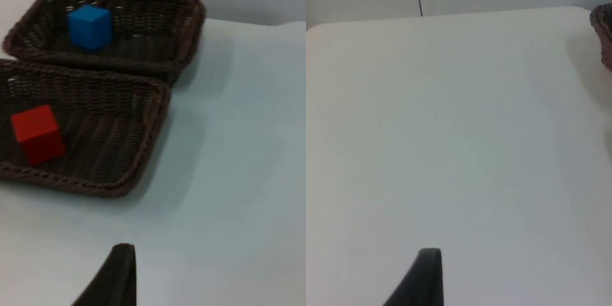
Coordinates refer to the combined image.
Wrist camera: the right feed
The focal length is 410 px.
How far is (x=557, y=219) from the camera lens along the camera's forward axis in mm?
456

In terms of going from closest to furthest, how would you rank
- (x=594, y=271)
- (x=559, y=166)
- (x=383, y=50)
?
1. (x=594, y=271)
2. (x=559, y=166)
3. (x=383, y=50)

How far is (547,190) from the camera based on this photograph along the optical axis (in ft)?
1.59

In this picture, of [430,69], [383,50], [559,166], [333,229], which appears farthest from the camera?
[383,50]

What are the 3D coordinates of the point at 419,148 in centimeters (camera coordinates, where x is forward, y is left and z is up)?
(54.4, 5.3, 0.7)

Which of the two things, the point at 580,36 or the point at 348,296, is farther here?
the point at 580,36

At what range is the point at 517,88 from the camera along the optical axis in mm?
611

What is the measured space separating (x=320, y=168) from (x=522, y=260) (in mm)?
282

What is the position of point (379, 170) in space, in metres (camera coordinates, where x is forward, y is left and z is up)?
(0.523, 0.101, -0.022)

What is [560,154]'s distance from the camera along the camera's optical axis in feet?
1.70

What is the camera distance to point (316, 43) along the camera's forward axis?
73.0cm

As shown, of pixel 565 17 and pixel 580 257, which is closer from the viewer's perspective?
pixel 580 257

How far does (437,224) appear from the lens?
0.46m

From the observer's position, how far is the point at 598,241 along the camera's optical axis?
435 millimetres

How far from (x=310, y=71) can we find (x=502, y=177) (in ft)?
1.24

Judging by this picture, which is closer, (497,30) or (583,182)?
(583,182)

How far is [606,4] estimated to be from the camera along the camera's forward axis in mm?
605

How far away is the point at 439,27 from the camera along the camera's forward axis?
736 millimetres

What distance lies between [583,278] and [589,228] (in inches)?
2.35

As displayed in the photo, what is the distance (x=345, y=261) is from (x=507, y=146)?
0.790ft

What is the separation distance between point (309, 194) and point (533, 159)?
27.9 centimetres

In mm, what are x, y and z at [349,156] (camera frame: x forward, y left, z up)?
(543, 144, -4)

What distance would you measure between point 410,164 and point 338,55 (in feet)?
0.93
